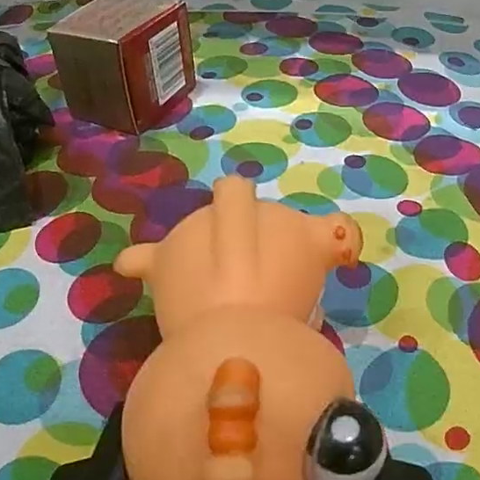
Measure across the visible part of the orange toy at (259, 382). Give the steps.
Actual span ≈ 4.0 cm
Edges: (126, 399), (349, 372)
Apparent span = sqrt((349 - 126)^2 + (399 - 372)^2) = 225 px
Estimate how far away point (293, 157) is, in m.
0.198
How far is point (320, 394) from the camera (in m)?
0.089
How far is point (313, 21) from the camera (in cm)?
27.6
